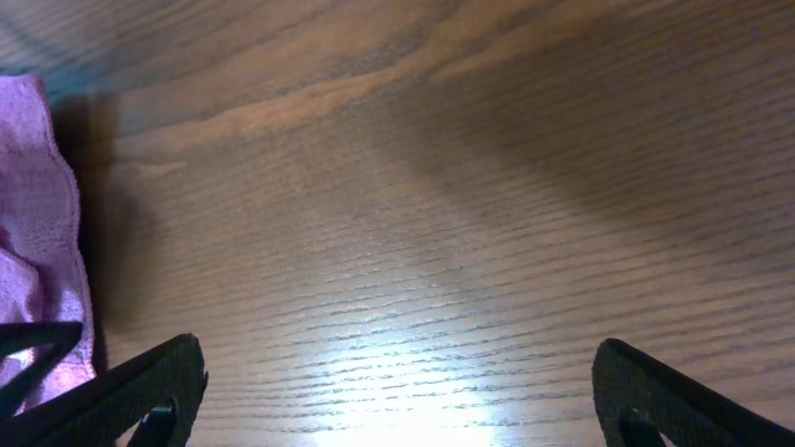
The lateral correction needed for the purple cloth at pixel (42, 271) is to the left.
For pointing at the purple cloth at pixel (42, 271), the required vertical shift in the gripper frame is down.
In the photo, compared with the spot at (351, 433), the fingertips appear higher.
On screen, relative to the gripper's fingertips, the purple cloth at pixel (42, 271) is higher.
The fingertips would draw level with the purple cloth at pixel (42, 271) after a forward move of 0.13 meters.
